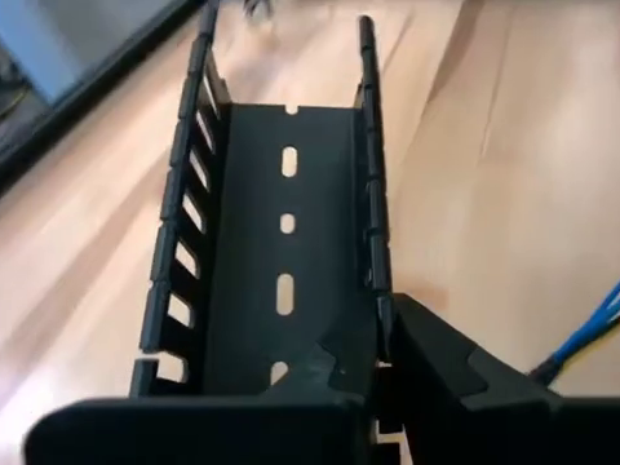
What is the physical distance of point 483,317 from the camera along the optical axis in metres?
0.209

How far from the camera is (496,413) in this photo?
0.144ft

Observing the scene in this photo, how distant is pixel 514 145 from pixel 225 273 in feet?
0.776

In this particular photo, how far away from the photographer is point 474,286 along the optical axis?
22.1cm

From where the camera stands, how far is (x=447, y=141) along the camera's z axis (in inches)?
11.76

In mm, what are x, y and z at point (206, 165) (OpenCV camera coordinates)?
(-34, -22, 140)

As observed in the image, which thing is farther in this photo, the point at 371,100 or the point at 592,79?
the point at 592,79

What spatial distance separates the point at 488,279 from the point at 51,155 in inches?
14.30

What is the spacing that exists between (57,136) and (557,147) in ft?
1.322

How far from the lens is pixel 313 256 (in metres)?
0.137

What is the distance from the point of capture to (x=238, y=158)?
0.515ft

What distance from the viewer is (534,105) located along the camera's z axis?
1.001 feet

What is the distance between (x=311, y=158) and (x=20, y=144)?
31.1cm

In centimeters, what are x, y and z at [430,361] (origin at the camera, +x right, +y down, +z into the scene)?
(2.0, 2.1, 6.7)

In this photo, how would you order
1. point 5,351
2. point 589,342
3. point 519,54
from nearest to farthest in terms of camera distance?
point 589,342 → point 5,351 → point 519,54

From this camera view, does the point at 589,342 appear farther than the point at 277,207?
Yes

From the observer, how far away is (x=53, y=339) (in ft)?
0.819

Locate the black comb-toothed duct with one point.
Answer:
(278, 233)
